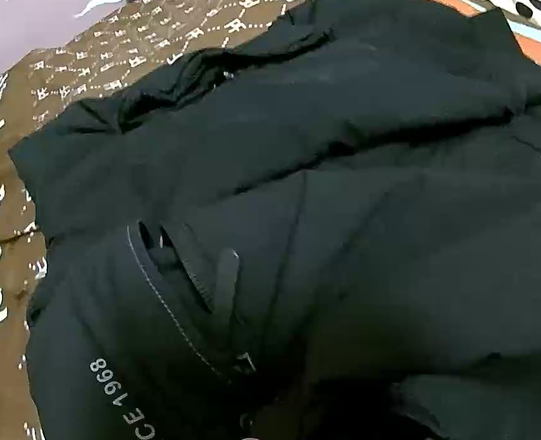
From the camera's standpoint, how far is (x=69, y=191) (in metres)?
0.290

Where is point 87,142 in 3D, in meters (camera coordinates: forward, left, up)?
(0.340, 0.177, 0.078)

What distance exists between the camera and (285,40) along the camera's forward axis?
1.316 ft

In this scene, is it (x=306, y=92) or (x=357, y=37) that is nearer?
(x=306, y=92)

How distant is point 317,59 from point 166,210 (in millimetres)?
206

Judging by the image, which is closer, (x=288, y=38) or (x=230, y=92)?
(x=230, y=92)

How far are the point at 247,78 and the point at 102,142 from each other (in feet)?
0.474

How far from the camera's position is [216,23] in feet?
1.873

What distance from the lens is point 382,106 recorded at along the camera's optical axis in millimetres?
292

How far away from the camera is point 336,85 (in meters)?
0.316

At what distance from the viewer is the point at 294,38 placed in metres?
0.403

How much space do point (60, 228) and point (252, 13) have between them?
45.4 cm

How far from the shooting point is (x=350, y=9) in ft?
1.346

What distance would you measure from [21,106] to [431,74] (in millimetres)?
773

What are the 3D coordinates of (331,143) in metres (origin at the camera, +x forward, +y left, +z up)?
(0.276, -0.043, 0.056)

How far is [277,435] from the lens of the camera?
8.2 centimetres

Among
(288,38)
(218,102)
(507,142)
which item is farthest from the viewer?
(288,38)

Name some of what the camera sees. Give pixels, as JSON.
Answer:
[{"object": "zipper", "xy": [227, 285]}]
